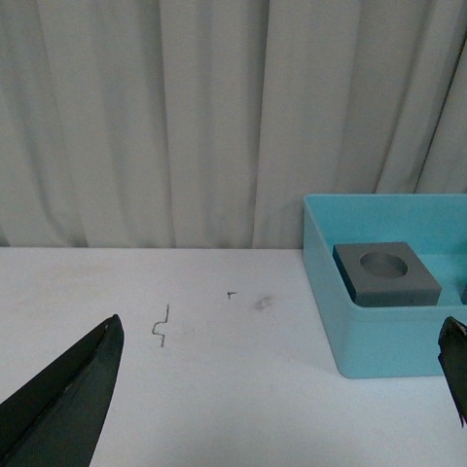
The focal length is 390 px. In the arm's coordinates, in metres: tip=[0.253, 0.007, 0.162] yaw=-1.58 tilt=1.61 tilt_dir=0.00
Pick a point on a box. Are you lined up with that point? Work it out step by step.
Box: at (384, 341)
Going straight down, the gripper lands: below the picture
Gap right in the picture ~ 0.133 m
Gap up in the picture ~ 0.194 m
Picture right, in the arm's axes = (cos(yaw), sin(yaw)) = (cos(-1.58), sin(-1.58)) = (-0.009, -1.000)
Picture up, in the arm's axes = (-sin(yaw), cos(yaw)) = (1.000, -0.009)
Move = gap right * picture right + gap up * picture up = 0.133 * (-0.009, -1.000) + 0.194 * (1.000, -0.009) = (0.193, -0.135) m
New position = tip + move = (0.253, 0.007) + (0.193, -0.135) = (0.446, -0.128) m
Distance to move = sqrt(0.193**2 + (-0.135)**2) = 0.236 m
Lined up (within 0.02 m)? 0.236 >= 0.02, so no
